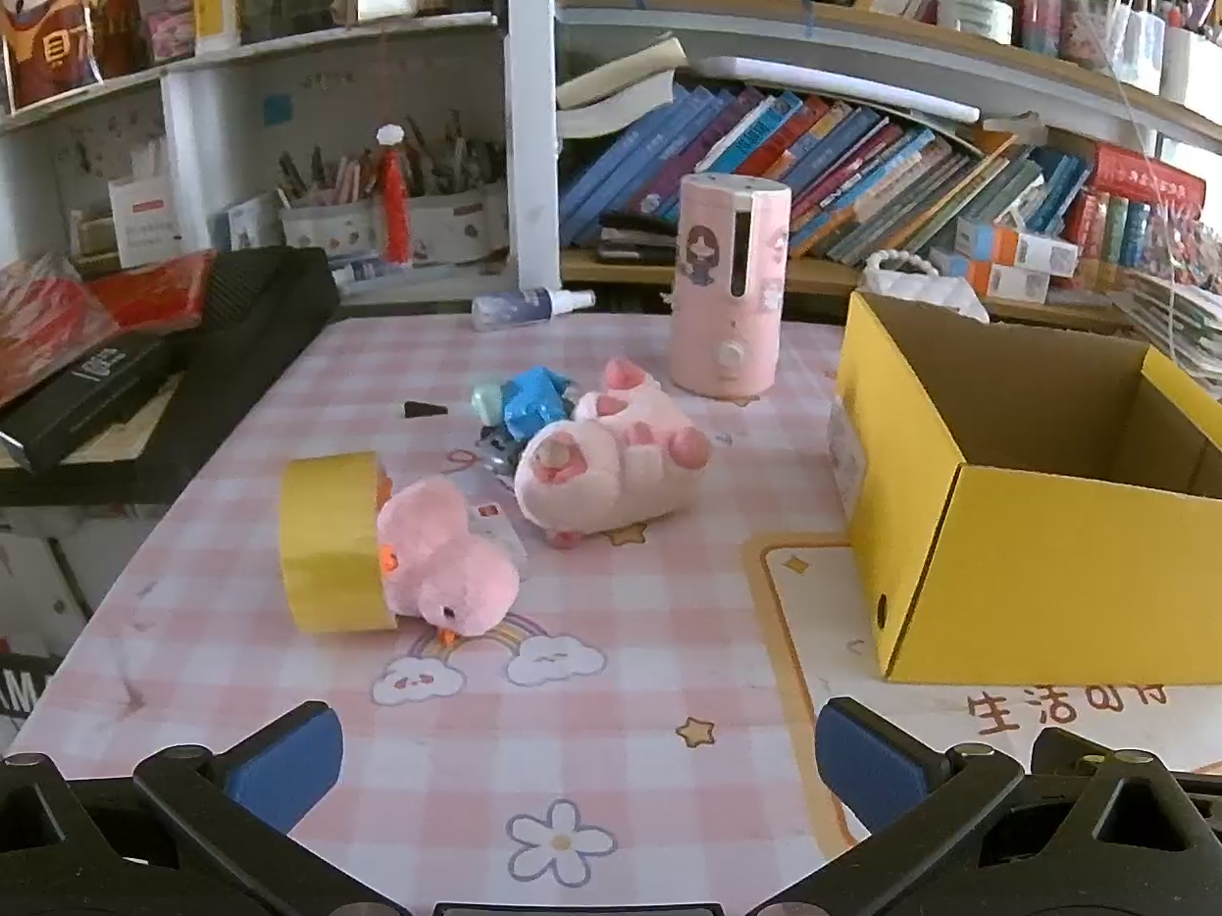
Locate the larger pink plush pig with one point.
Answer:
(607, 465)
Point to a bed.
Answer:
No bed in this image
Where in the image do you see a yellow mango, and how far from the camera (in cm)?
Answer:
Not visible
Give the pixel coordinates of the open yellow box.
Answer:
(1069, 560)
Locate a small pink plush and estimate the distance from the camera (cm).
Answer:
(445, 563), 32.7 cm
